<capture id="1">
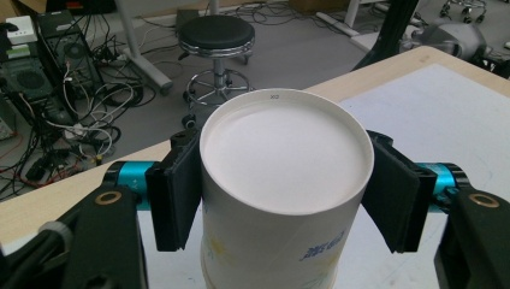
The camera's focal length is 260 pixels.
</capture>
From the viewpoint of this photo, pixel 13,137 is 1.2 m away.
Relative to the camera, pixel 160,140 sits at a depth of 1.2 m.
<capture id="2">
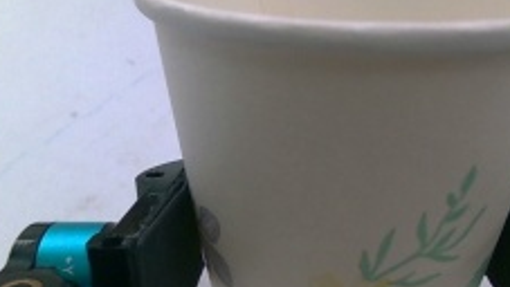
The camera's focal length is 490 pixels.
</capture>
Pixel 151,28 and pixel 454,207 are 0.2 m apart.
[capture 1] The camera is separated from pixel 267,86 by 1.5 m.
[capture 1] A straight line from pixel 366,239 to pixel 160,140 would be 1.1 m long.
